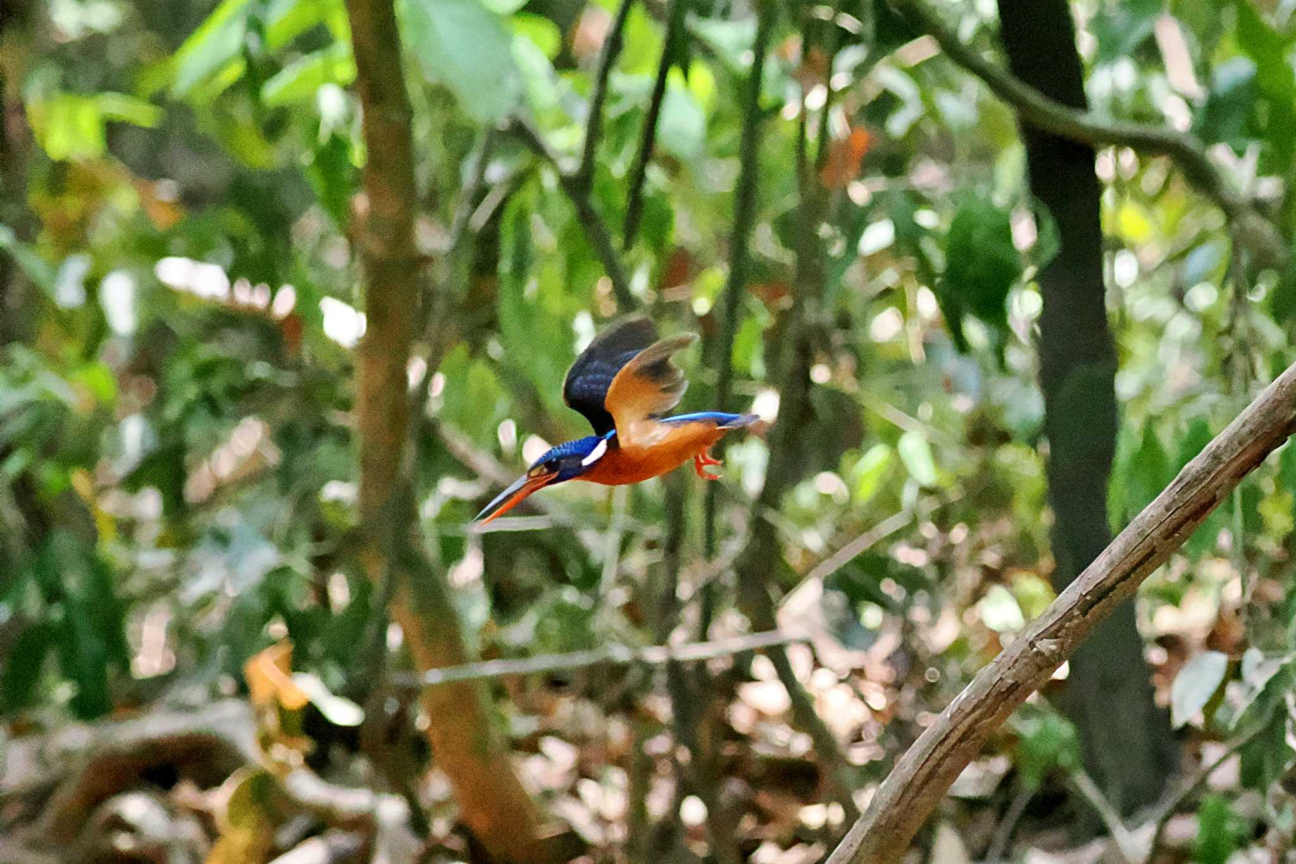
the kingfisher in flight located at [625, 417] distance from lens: 2.9 ft
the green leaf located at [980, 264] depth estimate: 4.7 ft
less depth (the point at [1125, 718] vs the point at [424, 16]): The point at [424, 16]
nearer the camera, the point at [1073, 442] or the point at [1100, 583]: The point at [1100, 583]
